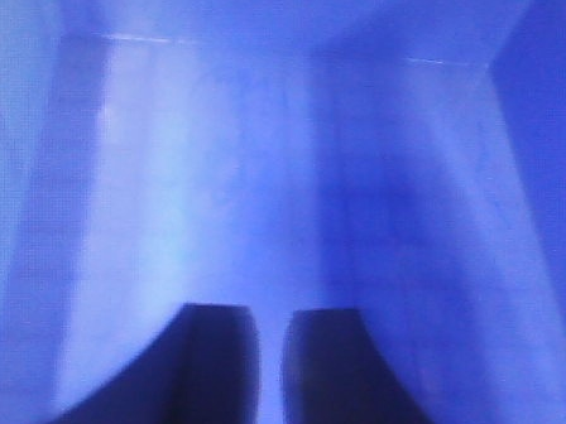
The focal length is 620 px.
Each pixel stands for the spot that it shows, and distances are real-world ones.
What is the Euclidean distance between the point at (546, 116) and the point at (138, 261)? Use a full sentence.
The direct distance between the point at (546, 116) and the point at (138, 261) works out to 10.1 inches.

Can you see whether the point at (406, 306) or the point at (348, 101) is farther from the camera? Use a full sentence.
Between the point at (406, 306) and the point at (348, 101), the object deeper in the scene is the point at (348, 101).

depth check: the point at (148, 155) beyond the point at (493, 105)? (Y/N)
N.

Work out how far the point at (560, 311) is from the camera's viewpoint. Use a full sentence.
The camera sees the point at (560, 311) at a depth of 14.2 inches.

